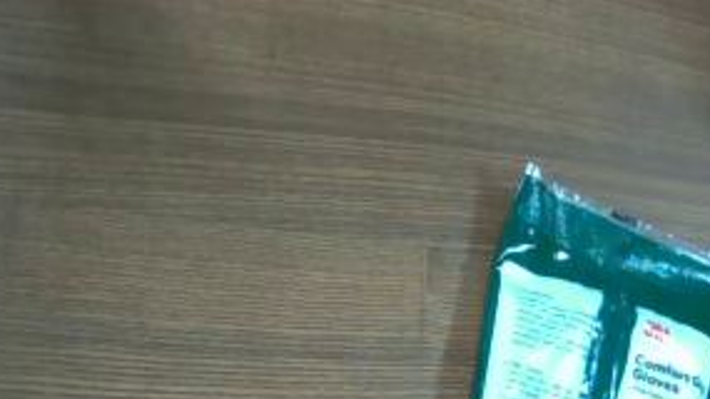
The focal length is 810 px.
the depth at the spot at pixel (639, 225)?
39.1 cm.
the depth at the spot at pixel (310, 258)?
33.1 cm.
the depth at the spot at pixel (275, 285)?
32.2 cm.
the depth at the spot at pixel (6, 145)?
29.9 cm.
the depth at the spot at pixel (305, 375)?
31.7 cm.
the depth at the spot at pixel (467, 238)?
36.0 cm.
